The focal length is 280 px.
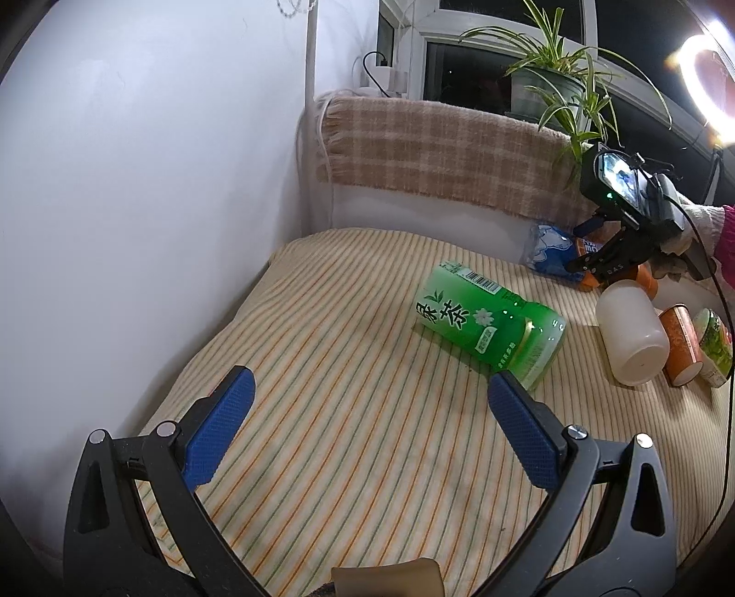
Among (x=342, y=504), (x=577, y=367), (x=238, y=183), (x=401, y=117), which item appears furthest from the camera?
(x=401, y=117)

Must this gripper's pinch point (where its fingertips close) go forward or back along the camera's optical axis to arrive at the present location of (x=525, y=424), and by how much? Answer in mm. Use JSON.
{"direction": "back", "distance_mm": 58}

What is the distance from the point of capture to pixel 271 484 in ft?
0.426

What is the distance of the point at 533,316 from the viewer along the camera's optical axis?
170 mm

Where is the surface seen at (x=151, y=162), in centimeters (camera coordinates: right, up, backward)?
(-16.8, 10.5, -15.1)

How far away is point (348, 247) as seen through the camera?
362mm

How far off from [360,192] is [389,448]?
357mm

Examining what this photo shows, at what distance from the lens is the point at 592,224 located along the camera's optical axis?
27.1 centimetres

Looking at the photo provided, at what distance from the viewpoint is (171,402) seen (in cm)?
16.1

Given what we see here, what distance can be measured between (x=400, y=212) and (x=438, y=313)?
0.240 m

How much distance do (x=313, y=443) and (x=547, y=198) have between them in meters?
0.391

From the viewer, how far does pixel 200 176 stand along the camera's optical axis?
211 mm

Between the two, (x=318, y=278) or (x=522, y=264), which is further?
(x=522, y=264)

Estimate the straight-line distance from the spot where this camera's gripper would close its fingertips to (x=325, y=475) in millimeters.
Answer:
73

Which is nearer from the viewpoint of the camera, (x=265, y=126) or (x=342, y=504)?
(x=342, y=504)

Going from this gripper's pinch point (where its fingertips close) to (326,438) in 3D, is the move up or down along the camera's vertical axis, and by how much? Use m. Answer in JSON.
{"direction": "down", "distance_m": 0.053}

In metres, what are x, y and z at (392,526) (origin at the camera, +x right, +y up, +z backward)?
(0.013, -0.124, -0.116)

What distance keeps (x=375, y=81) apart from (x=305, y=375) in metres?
0.548

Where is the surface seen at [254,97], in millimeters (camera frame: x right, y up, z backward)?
(-127, 223, -238)

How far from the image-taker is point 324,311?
0.255 meters

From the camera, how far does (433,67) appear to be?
0.863 m

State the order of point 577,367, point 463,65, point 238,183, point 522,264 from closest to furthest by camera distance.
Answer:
1. point 577,367
2. point 238,183
3. point 522,264
4. point 463,65

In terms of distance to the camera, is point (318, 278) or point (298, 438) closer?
point (298, 438)

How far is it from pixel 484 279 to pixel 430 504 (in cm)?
16.5

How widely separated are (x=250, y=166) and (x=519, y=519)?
40.0 cm

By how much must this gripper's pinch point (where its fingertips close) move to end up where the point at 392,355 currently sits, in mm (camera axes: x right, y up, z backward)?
(19, -11, -87)

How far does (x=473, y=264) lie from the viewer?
0.347 meters
